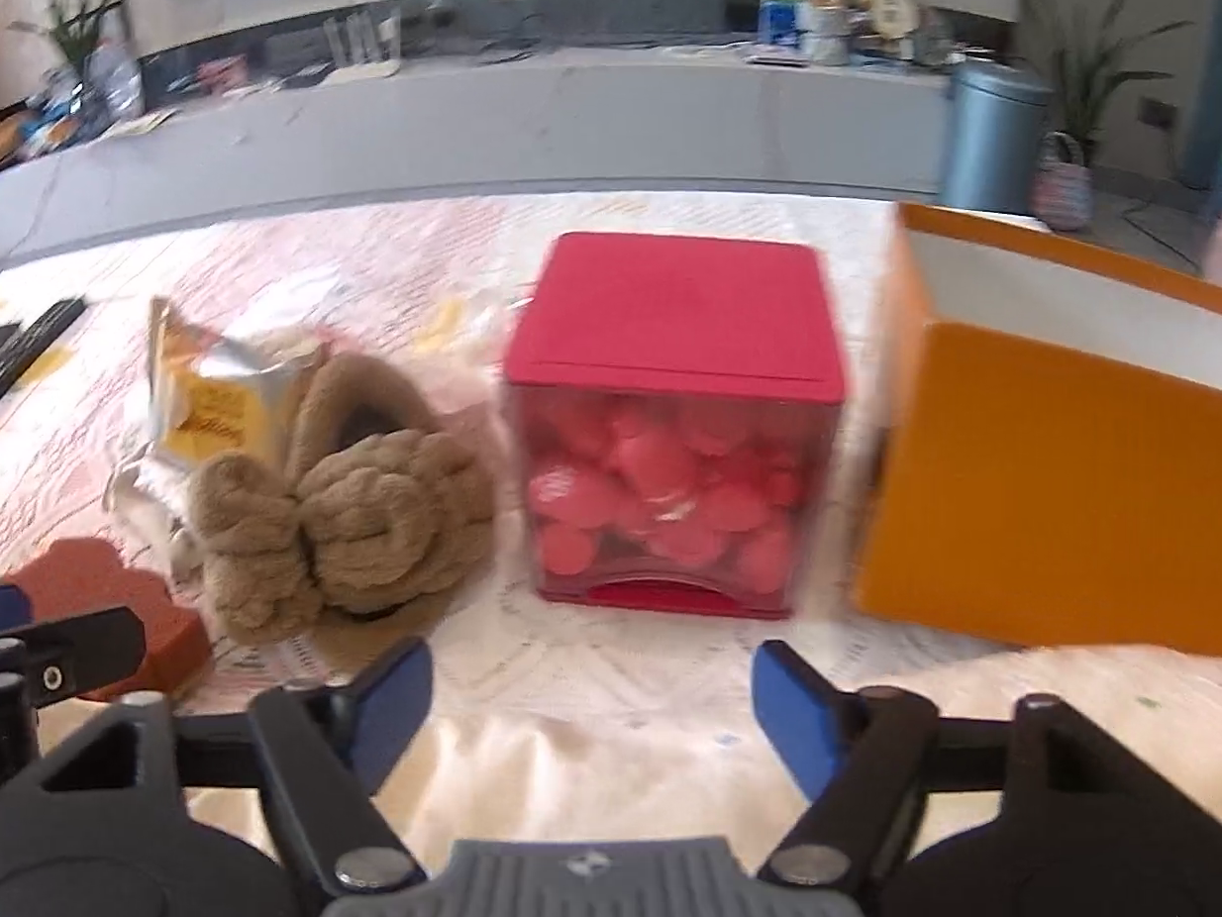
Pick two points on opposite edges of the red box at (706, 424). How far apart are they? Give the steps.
True size ≈ 11.5 cm
Opposite edges: (503, 409), (836, 434)
Size in the image = √((836 − 503)² + (434 − 409)²) = 334 px
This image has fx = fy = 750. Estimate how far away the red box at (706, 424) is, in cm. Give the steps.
Depth = focal length × true size / size in the image = 750 × 11.5 / 334 = 25.8 cm
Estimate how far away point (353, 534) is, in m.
0.272
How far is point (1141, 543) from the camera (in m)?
0.213
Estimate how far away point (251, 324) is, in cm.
36.3
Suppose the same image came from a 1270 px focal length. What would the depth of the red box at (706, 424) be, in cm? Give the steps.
Depth = focal length × true size / size in the image = 1270 × 11.5 / 334 = 43.7 cm
